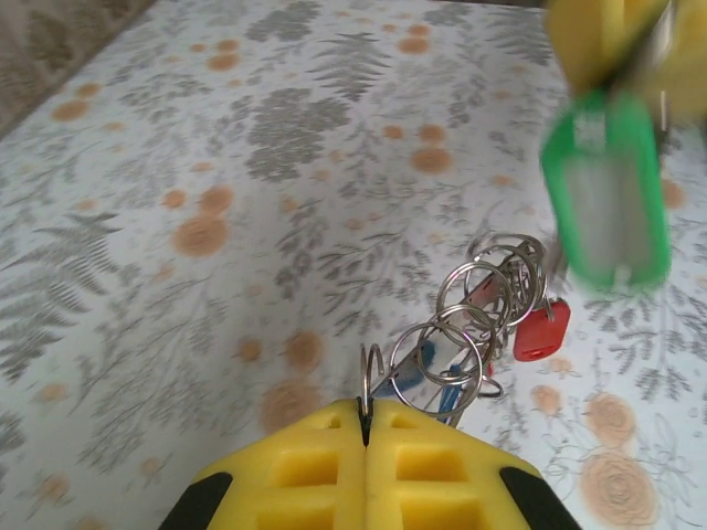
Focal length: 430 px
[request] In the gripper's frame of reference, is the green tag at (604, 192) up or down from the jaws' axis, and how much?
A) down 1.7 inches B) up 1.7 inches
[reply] B
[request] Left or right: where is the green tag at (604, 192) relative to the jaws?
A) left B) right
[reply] B
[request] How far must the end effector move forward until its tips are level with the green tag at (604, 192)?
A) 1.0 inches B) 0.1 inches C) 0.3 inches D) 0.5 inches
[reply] A
